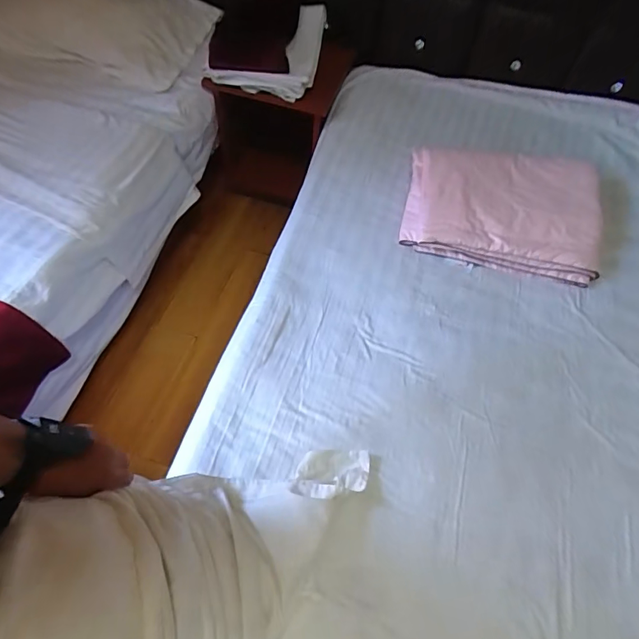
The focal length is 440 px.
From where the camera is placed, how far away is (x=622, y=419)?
94.6cm

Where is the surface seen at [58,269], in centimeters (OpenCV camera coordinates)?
(-65.1, -12.5, 110.5)

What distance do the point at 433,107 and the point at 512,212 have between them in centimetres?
45.1

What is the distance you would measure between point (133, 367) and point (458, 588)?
1034 mm

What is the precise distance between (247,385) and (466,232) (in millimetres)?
649

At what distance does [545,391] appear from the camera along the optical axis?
98.6 cm

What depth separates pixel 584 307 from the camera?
1115 mm

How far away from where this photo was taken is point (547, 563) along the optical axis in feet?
2.572

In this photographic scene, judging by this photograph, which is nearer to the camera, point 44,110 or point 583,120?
point 44,110

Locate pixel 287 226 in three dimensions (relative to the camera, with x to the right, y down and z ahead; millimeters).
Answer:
(-86, -251, 1203)

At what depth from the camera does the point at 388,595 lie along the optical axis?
30.22 inches

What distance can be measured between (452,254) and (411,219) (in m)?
0.140

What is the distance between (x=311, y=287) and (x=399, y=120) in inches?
26.45

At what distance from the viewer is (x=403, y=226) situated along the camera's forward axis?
118.0 cm

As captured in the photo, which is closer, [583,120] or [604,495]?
[604,495]

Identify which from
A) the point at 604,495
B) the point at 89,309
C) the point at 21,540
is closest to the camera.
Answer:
the point at 21,540

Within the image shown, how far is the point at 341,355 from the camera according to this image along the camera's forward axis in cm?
101.2

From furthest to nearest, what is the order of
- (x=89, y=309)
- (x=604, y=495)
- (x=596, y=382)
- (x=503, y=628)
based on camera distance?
(x=89, y=309)
(x=596, y=382)
(x=604, y=495)
(x=503, y=628)

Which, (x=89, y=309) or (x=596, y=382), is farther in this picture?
(x=89, y=309)

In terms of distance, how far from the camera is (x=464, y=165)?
1.170 meters

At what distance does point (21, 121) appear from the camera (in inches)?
49.30

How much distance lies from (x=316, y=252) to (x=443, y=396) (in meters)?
0.467

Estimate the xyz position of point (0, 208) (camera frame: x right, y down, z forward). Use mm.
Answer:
(-785, -273, 1094)
